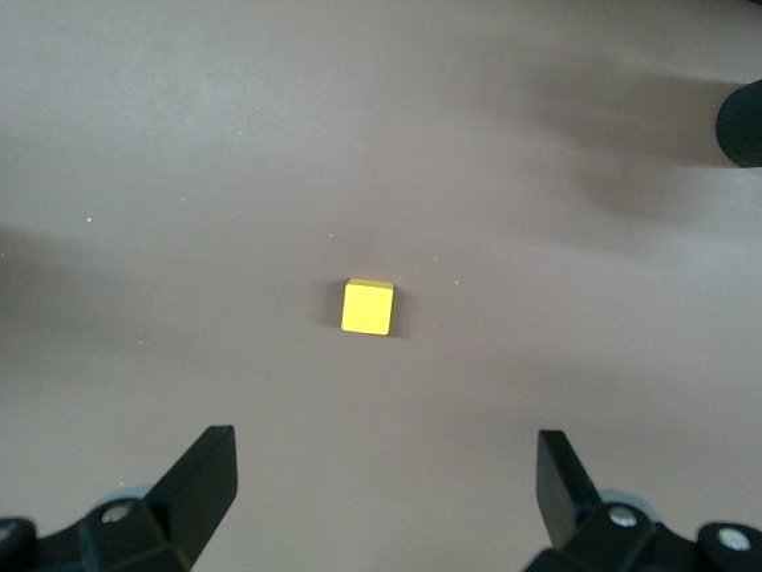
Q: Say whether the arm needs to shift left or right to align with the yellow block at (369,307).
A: left
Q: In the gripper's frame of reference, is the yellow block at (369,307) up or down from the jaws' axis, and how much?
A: down 3.6 cm
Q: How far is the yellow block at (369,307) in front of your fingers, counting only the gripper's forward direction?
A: 36.5 cm
